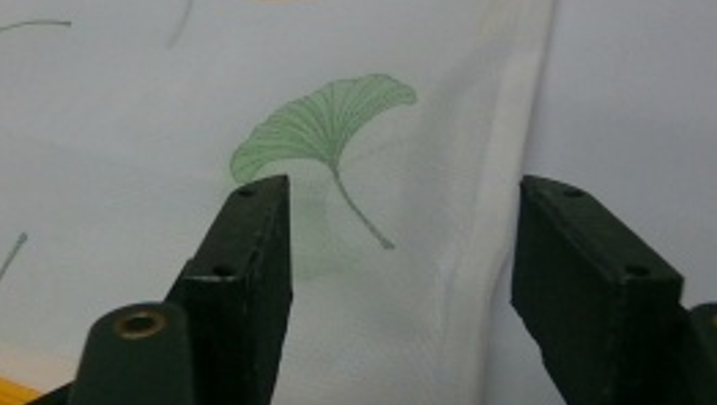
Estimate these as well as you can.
nearer to lens (the spot at (299, 165) / the spot at (354, 25)): the spot at (299, 165)
the spot at (715, 45) / the spot at (354, 25) distance: 11.7 centimeters
depth of the spot at (715, 45): 18.8 centimeters
more distant: the spot at (647, 1) or the spot at (436, 135): the spot at (647, 1)
the spot at (195, 97) vs the spot at (124, 223) farther: the spot at (195, 97)
